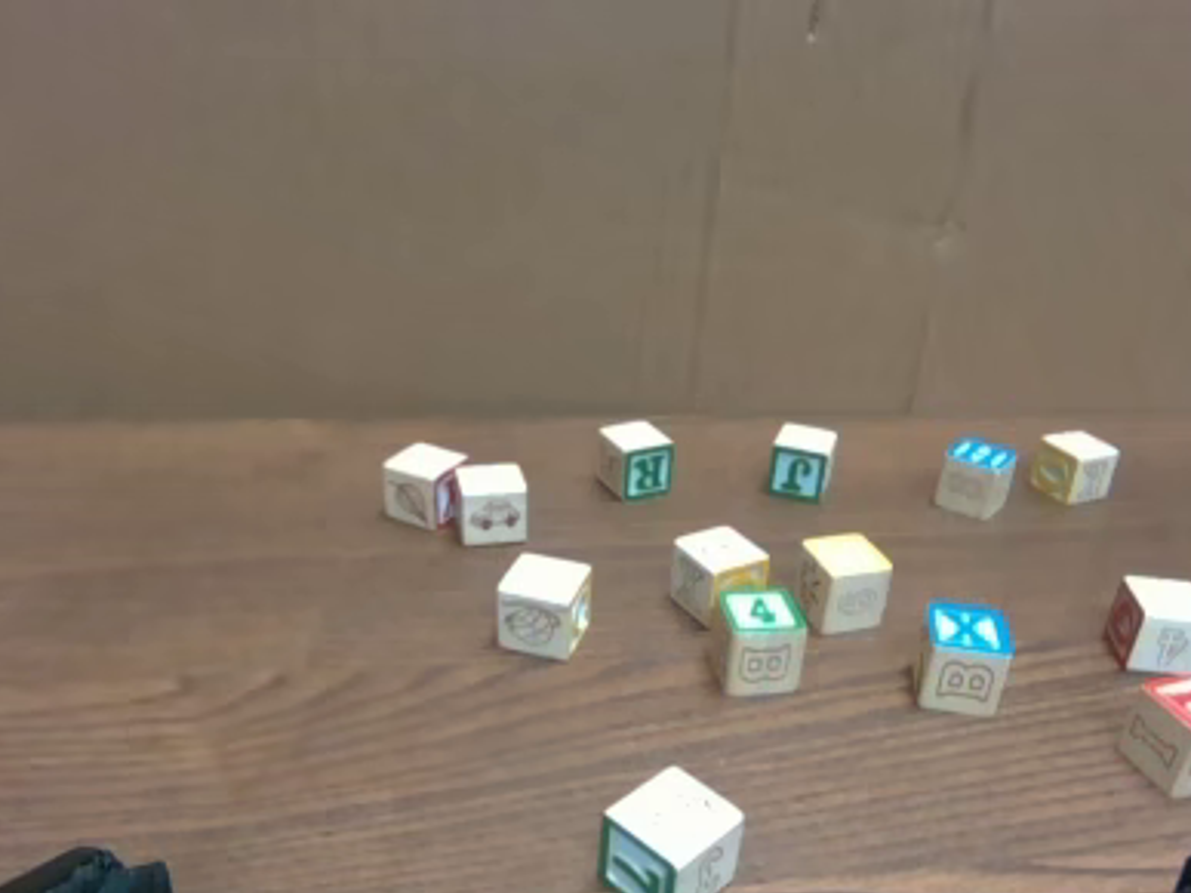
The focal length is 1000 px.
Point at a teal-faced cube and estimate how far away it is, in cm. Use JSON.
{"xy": [672, 826], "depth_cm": 29.0}
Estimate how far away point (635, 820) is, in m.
0.29
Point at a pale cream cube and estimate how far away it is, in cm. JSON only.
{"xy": [549, 583], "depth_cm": 39.9}
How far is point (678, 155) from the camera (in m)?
0.56
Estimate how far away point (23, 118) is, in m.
0.52
